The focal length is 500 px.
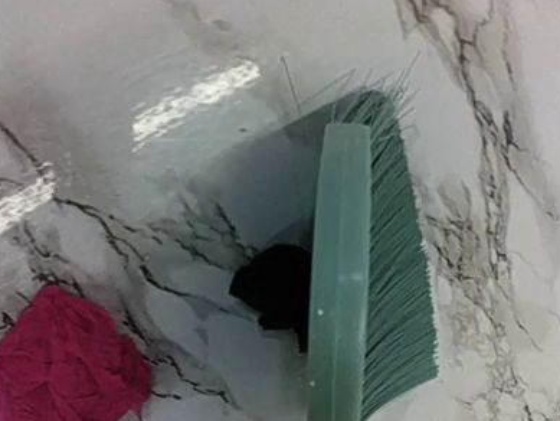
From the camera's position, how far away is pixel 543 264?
211mm

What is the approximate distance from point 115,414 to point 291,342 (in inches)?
2.58

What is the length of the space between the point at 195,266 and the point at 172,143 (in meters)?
0.039

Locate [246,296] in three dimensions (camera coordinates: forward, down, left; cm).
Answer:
(16.0, 2.8, 1.1)

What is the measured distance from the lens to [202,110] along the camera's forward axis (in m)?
0.148

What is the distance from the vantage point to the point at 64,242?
0.139 m

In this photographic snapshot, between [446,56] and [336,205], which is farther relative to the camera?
[446,56]

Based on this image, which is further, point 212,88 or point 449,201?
point 449,201

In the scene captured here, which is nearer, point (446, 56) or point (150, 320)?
point (150, 320)

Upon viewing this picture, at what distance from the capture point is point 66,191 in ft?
0.450

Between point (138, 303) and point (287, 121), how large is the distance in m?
0.074

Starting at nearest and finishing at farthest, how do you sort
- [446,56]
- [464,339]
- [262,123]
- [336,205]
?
[336,205] → [262,123] → [446,56] → [464,339]

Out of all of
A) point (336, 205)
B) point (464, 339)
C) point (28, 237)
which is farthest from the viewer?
point (464, 339)

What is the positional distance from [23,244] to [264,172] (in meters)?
0.078

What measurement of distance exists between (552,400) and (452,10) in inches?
8.22

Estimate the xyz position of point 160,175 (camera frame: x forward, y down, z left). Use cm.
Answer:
(14.6, -1.1, 3.6)

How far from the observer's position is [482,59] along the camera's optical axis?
18.1cm

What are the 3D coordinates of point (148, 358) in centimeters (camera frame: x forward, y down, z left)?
(15.3, 4.7, 4.3)

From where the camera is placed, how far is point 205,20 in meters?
0.144

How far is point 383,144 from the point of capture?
0.166 m

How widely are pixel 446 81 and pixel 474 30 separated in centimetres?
2.6

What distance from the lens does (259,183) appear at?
157 mm

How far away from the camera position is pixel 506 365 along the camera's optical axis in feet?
0.695
